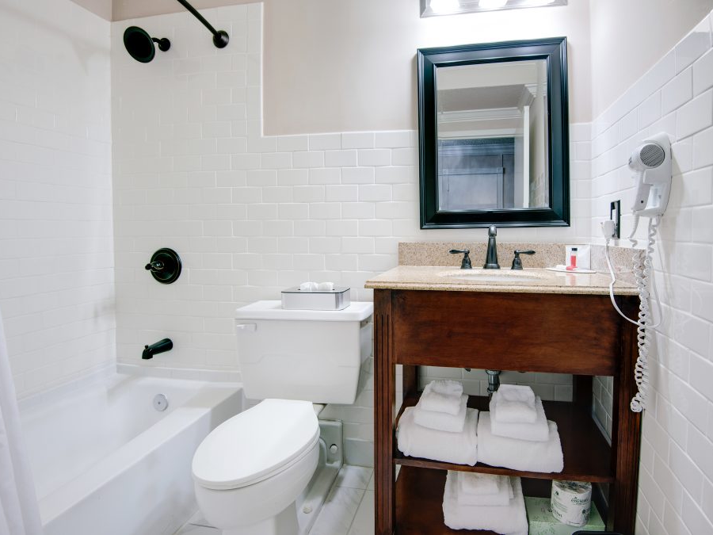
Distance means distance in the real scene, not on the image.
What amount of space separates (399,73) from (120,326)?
1.91 meters

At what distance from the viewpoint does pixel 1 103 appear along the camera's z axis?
1.74 meters

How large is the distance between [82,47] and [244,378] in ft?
5.82

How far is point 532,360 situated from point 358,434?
107cm

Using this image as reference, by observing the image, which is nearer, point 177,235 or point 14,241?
point 14,241

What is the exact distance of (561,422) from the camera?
160 centimetres

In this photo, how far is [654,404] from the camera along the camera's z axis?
114 centimetres

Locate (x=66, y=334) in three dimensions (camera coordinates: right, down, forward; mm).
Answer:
(-1372, 315, 2032)

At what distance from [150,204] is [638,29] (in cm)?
215

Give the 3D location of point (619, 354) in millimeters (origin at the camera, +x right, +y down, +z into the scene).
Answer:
(748, 247, 1209)

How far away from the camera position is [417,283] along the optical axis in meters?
1.30

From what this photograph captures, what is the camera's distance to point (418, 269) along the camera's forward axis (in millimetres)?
1774

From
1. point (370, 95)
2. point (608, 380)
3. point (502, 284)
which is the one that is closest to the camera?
point (502, 284)

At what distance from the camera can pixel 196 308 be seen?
218 cm

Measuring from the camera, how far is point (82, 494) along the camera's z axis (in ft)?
4.10

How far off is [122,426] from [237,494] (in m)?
1.19

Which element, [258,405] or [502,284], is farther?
[258,405]

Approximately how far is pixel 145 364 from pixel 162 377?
0.42 ft

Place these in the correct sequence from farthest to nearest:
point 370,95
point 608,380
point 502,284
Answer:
1. point 370,95
2. point 608,380
3. point 502,284

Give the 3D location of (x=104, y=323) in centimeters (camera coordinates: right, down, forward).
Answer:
(-131, 29, 223)

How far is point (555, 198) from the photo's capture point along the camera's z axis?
1800 millimetres

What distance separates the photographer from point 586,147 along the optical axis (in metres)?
1.79
